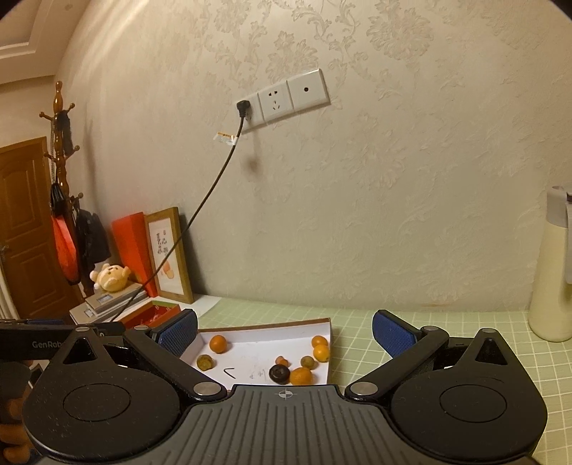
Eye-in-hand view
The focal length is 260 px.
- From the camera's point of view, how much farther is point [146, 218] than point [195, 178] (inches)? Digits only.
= 7.3
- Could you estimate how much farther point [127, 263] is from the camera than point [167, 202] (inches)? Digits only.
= 6.0
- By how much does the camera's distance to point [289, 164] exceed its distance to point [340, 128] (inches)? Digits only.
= 3.7
